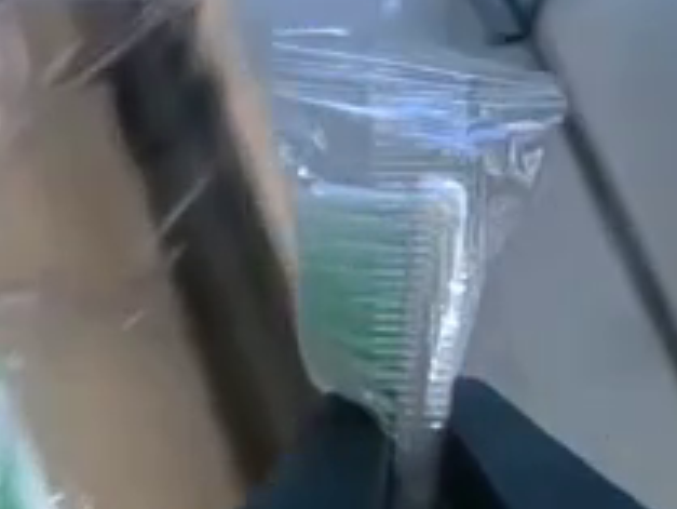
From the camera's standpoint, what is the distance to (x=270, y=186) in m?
0.24

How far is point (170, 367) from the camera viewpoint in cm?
22.9

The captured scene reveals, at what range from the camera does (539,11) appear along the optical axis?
5.890 ft

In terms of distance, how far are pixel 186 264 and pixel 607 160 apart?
1.62 metres

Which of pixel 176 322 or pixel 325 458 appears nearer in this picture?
pixel 325 458

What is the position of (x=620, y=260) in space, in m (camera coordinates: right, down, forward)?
(0.448, 0.010, 1.681)

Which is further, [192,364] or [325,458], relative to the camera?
[192,364]

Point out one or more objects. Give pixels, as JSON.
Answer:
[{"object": "green toothbrush", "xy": [387, 290]}]

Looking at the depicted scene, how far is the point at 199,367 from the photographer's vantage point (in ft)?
0.76

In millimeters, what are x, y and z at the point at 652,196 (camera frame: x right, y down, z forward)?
(535, -100, 1801)

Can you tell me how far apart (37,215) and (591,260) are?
1487mm

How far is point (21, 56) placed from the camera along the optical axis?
23.9cm

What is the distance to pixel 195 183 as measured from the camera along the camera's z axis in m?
0.24

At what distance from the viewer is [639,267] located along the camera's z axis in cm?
170.2

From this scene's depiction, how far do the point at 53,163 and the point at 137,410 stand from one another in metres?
0.06

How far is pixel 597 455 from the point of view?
4.866 ft

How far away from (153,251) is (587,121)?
163.1 cm
